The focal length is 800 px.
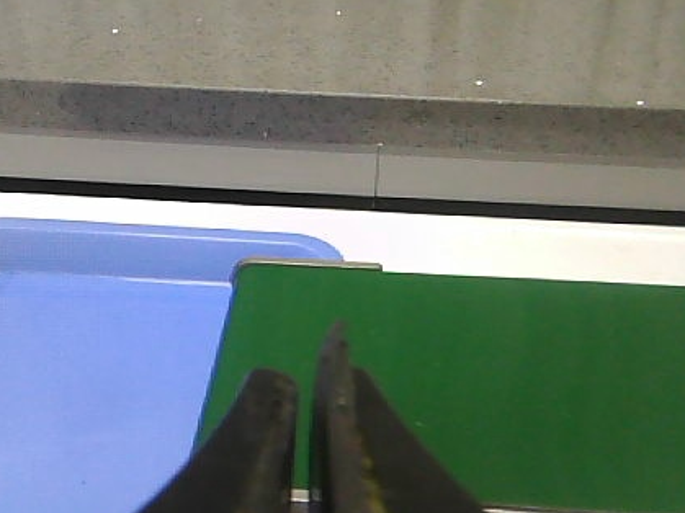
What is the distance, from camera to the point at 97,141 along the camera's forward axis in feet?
1.974

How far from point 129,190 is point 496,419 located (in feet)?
1.267

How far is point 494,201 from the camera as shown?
2.029ft

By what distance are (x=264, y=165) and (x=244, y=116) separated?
0.142 feet

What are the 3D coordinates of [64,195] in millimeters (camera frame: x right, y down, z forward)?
(-221, -49, 631)

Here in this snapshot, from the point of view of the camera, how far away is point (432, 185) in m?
0.613

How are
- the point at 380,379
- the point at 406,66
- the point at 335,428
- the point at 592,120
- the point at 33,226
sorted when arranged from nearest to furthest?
the point at 335,428, the point at 380,379, the point at 33,226, the point at 592,120, the point at 406,66

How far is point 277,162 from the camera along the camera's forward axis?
0.607 meters

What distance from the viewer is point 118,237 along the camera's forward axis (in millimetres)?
519

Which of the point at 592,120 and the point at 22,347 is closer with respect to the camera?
the point at 22,347

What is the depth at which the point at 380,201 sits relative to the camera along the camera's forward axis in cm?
62.4

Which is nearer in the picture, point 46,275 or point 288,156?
point 46,275

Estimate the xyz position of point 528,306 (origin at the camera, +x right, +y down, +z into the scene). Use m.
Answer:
(0.094, 0.025, 0.412)

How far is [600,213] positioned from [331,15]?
295 millimetres

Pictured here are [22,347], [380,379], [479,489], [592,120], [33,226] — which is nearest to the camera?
[479,489]

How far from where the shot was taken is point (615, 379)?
1.209ft

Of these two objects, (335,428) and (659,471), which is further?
(659,471)

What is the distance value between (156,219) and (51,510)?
0.266 meters

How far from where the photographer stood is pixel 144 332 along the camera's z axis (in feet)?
1.588

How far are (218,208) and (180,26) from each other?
177 mm

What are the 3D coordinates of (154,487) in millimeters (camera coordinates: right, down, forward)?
(-93, 115, 399)

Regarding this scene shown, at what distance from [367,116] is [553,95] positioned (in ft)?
0.435

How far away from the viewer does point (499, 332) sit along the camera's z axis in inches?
15.53
